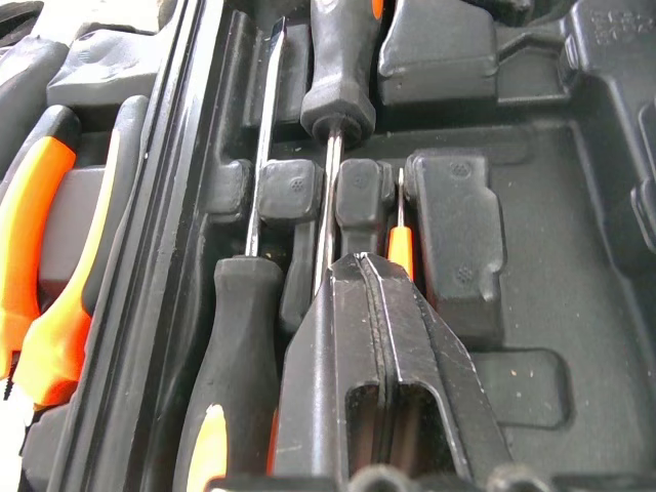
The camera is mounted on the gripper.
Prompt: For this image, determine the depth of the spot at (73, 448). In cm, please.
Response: Roughly 10.2 centimetres from the viewpoint.

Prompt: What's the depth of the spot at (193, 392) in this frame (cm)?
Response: Estimated at 10.6 centimetres.

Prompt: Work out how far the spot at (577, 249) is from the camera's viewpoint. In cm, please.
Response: About 11.4 centimetres.

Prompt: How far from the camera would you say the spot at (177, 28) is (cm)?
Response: It's roughly 15.0 centimetres from the lens.

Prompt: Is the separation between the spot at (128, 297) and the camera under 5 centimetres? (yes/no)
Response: No.

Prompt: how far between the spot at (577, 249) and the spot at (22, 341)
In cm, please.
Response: About 16.7 centimetres apart.

